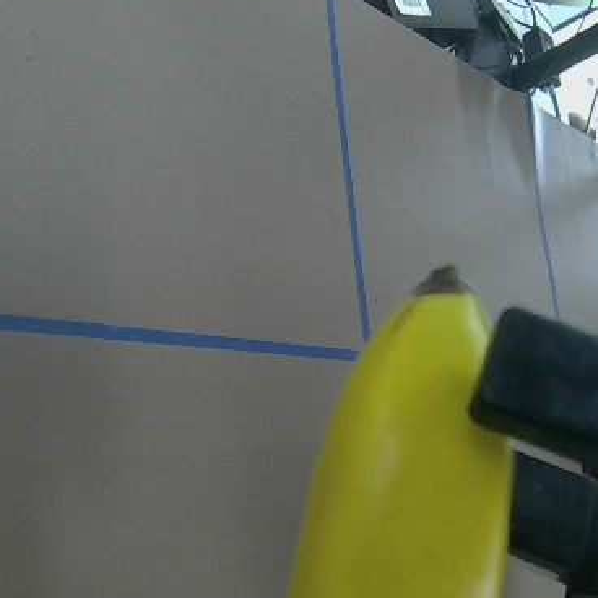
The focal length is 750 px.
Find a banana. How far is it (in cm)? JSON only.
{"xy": [394, 595], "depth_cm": 14.1}
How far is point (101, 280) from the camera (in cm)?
51.4
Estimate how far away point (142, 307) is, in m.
0.533
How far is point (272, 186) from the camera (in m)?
0.654
